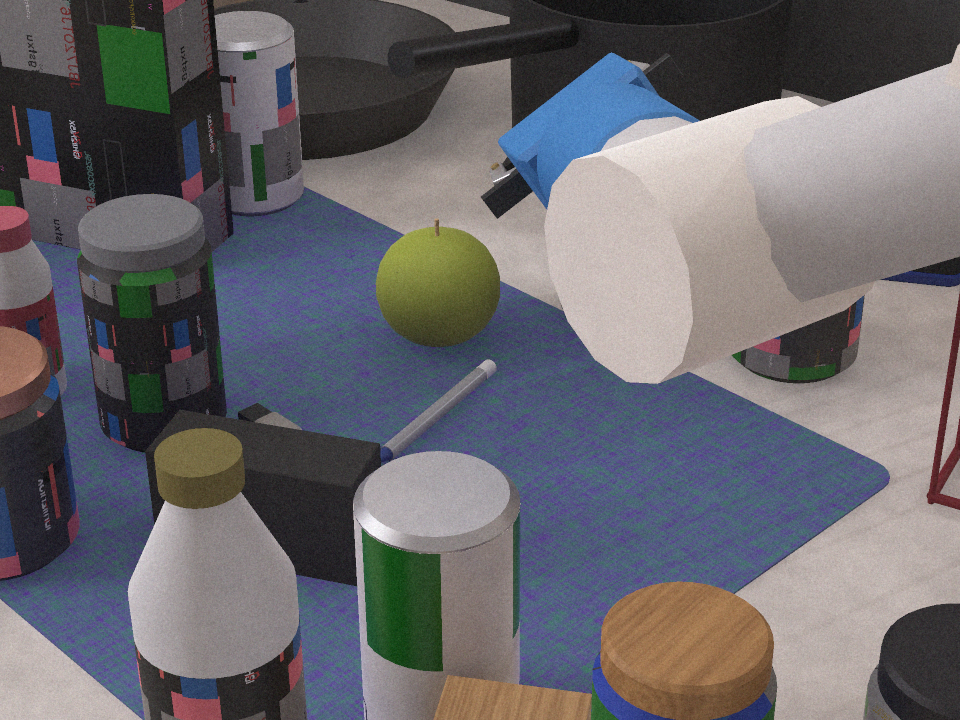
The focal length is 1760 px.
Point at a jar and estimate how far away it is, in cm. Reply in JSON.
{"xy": [149, 315], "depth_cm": 88.6}
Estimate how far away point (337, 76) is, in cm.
137.4
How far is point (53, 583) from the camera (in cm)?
84.2
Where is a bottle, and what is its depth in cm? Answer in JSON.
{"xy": [214, 595], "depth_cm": 60.6}
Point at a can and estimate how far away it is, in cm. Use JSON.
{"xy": [435, 580], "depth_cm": 67.5}
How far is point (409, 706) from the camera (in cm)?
71.1
